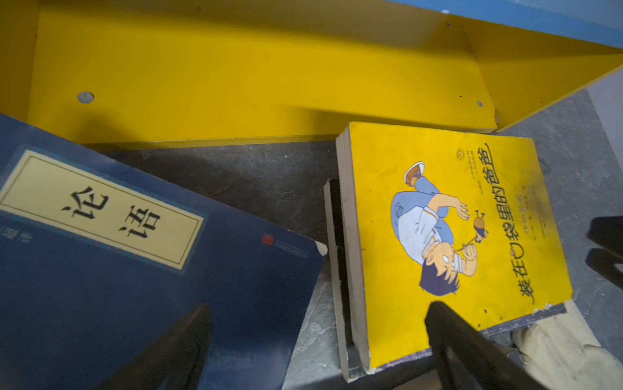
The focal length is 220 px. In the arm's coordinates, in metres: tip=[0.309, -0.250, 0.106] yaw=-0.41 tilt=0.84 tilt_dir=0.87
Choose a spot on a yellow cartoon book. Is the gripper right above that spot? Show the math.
Yellow cartoon book: at (451, 233)
Going straight down, the gripper lands at: (288, 304)
Offset right in the image: about 0.122 m
Offset up in the image: about 0.043 m
Image right, in the arm's axes = (cos(yaw), sin(yaw)) = (cos(-0.41), sin(-0.41)) = (0.917, -0.399)
Image up, in the arm's axes = (-sin(yaw), cos(yaw)) = (0.399, 0.917)
Move = offset right * image right + offset up * image up = 0.122 * (0.917, -0.399) + 0.043 * (0.399, 0.917) = (0.129, -0.009) m
New position = tip + move = (0.309, -0.250) + (0.129, -0.009) = (0.438, -0.259) m
Length of the move = sqrt(0.129^2 + (-0.009)^2) = 0.129 m
Lined up (within 0.02 m)? 0.129 >= 0.02, so no
